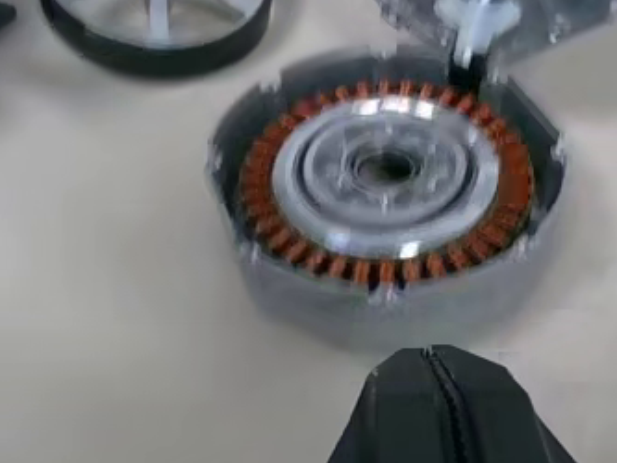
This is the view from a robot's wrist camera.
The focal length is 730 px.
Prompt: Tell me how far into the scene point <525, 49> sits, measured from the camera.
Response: 8 inches

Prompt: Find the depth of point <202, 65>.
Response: 10 inches

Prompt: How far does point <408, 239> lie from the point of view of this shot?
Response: 7 inches

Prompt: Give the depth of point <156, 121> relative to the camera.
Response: 10 inches

